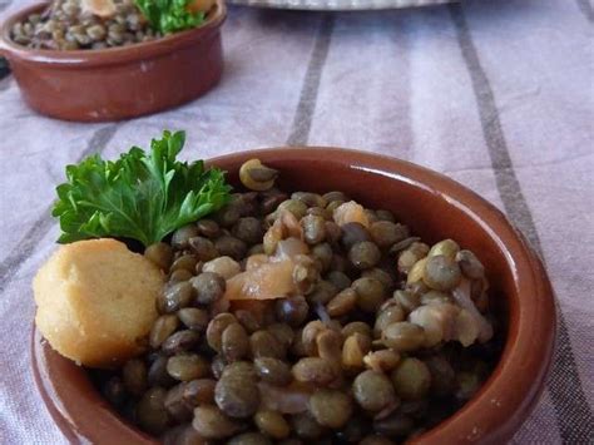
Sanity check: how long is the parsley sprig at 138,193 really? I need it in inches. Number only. 1.5
